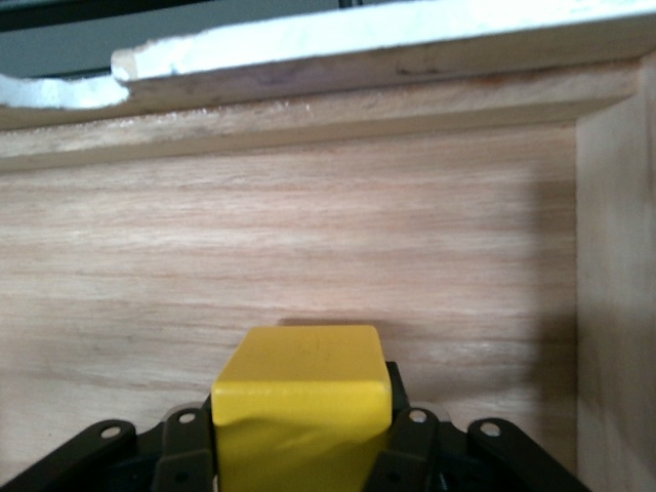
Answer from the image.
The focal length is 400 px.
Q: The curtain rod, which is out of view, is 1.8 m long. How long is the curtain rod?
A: 1.8 m
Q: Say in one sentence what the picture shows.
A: A black gripper holds a yellow block over a light wooden surface with raised wooden edges.
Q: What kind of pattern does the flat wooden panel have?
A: Streaky wood grain
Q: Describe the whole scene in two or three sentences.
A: A yellow block sits between the black fingers of a gripper at the bottom of the view. Behind it is a pale wooden panel, with wooden edges along the top and right side. Shadows fall on the wood near the right, and a dark grey area shows at the top left.
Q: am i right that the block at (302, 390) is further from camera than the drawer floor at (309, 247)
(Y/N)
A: N
